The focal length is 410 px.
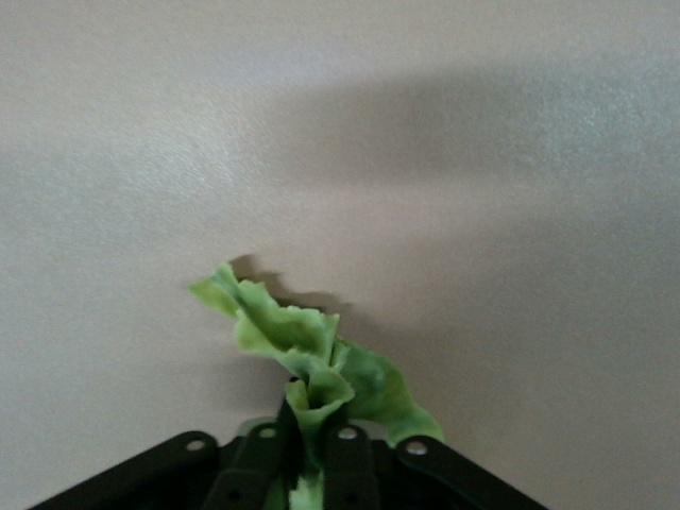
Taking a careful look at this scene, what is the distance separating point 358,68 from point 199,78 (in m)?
0.05

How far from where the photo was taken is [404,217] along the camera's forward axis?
0.458 feet

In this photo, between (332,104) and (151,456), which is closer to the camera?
(151,456)

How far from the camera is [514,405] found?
6.10 inches

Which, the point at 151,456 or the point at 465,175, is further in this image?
the point at 465,175

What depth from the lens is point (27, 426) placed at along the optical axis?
0.548ft

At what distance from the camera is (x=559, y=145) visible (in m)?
0.13

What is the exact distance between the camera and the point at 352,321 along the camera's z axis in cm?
14.9

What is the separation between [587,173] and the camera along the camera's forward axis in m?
0.13

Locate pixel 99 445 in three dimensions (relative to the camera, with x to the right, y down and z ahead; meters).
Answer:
(-0.100, 0.077, 0.168)

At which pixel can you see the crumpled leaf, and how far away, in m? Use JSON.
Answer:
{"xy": [308, 362], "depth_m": 0.138}

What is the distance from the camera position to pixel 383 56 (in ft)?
0.42

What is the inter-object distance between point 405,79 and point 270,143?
4.8 centimetres

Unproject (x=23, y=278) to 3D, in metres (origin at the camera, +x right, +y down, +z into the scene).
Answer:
(-0.118, 0.007, 0.151)

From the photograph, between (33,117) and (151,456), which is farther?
(33,117)

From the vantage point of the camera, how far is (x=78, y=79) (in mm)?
133

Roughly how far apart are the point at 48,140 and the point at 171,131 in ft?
0.14

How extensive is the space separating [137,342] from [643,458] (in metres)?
0.20
